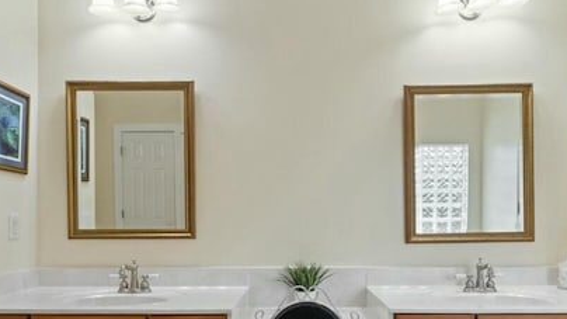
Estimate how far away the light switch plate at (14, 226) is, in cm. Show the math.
Opposite edges: (14, 213), (13, 241)
Real size ≈ 13.7 cm
Apparent size = √((14 − 13)² + (241 − 213)²) = 28 px
Focal length ≈ 460 px
Distance = focal length × real size ÷ apparent size = 460 × 13.7 ÷ 28 = 225.1 cm
